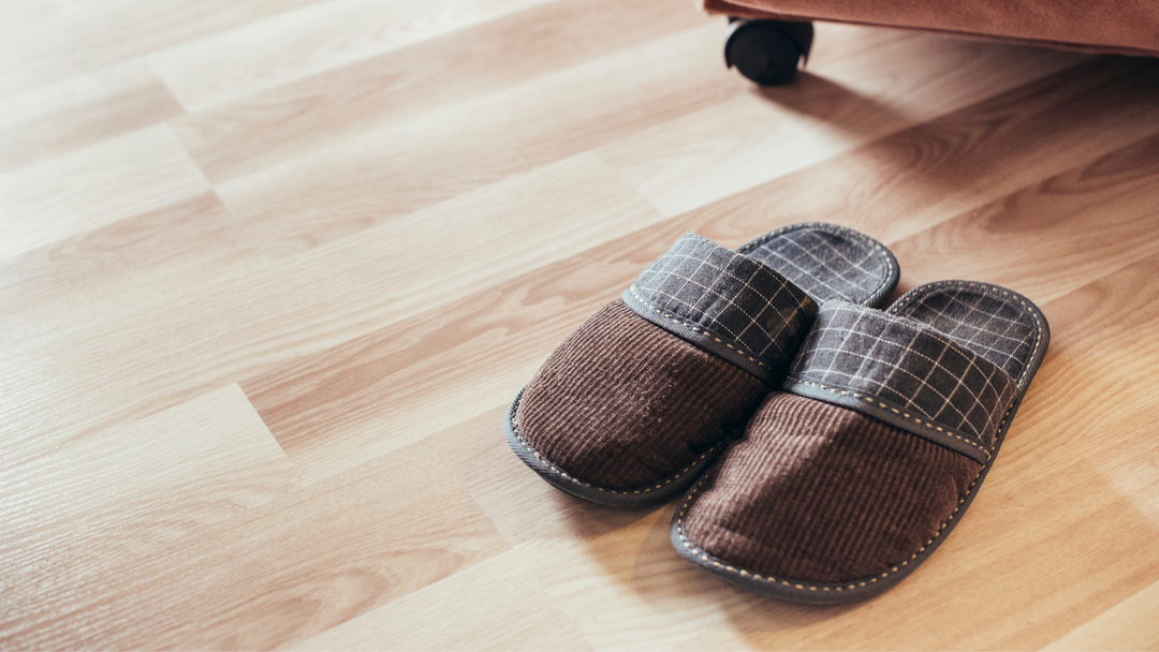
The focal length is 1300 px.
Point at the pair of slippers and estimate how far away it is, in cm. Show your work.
Position in the image: (785, 409)
Opposite edges: (507, 418), (1022, 400)
Span in the image = sqrt((1022 - 507)^2 + (418 - 400)^2) = 515 px
Actual span ≈ 24.6 cm
Depth = focal length * actual span / span in the image = 1300 * 24.6 / 515 = 62.1 cm
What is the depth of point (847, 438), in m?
0.59
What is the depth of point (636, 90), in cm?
91.1
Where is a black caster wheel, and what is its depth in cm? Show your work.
Position in the image: (767, 48)
Opposite edges: (724, 49), (811, 46)
Span in the image = sqrt((811 - 724)^2 + (49 - 46)^2) = 87 px
Actual span ≈ 5.8 cm
Depth = focal length * actual span / span in the image = 1300 * 5.8 / 87 = 86.7 cm
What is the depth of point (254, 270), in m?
0.78
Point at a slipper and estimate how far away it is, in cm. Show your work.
Position in the image: (683, 359)
Opposite edges: (533, 467), (860, 234)
Span in the image = sqrt((860 - 533)^2 + (467 - 234)^2) = 402 px
Actual span ≈ 19.7 cm
Depth = focal length * actual span / span in the image = 1300 * 19.7 / 402 = 63.7 cm
